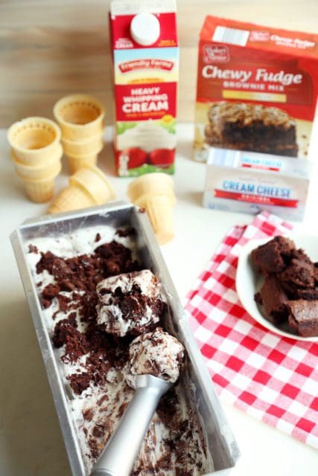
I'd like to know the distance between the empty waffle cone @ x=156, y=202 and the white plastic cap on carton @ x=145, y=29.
17.2cm
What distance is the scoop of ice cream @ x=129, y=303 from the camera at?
74.6cm
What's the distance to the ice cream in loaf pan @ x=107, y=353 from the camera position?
74.9cm
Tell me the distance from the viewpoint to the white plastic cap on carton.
87.4cm
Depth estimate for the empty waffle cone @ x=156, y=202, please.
88.5cm
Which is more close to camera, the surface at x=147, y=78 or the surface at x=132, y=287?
the surface at x=132, y=287
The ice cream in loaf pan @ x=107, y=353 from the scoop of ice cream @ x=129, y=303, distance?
4.7cm
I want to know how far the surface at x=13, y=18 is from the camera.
93.5cm
